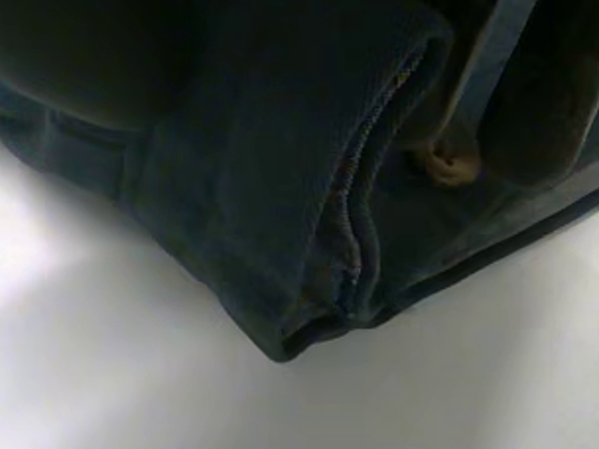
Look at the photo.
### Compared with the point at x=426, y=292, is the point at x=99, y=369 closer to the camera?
Yes.

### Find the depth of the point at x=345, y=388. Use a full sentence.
Seen from the camera, the point at x=345, y=388 lies at a depth of 15.3 cm.

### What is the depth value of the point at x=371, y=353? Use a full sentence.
Measured from the camera, the point at x=371, y=353 is 16.0 cm away.

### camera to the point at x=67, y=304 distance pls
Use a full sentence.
Looking through the camera, the point at x=67, y=304 is about 15.1 cm away.

